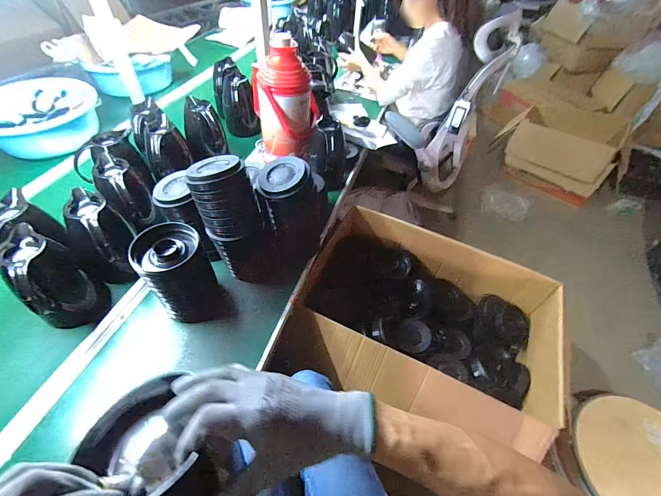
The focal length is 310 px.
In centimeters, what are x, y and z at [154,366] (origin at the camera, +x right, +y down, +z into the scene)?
(-41.7, 28.0, 74.2)

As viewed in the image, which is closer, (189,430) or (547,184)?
(189,430)

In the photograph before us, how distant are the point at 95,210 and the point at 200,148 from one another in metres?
0.454

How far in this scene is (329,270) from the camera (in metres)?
1.058

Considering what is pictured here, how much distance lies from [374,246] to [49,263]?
0.831 m

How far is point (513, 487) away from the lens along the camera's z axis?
0.271 meters

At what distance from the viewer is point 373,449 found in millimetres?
280

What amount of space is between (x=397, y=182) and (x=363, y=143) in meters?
0.723

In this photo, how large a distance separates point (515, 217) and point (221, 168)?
2.085m

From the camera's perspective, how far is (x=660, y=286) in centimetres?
163.9

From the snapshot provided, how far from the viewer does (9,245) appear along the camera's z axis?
582mm

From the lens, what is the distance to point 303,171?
2.253ft

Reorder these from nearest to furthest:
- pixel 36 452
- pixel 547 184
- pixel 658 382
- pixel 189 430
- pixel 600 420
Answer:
pixel 189 430, pixel 36 452, pixel 600 420, pixel 658 382, pixel 547 184

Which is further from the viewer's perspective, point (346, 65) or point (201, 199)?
point (346, 65)

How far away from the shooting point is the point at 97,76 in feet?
4.349

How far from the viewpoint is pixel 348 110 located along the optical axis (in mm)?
1368

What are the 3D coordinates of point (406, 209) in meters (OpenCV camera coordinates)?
(0.357, -0.180, 1.472)

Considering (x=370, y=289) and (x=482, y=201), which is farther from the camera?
(x=482, y=201)

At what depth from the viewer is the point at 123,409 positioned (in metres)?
0.313

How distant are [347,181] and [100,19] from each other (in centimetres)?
99.5

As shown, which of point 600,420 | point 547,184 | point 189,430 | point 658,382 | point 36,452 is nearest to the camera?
point 189,430

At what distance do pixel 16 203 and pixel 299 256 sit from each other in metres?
0.623

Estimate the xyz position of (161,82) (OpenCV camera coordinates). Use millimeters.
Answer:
(-783, -765, 1451)
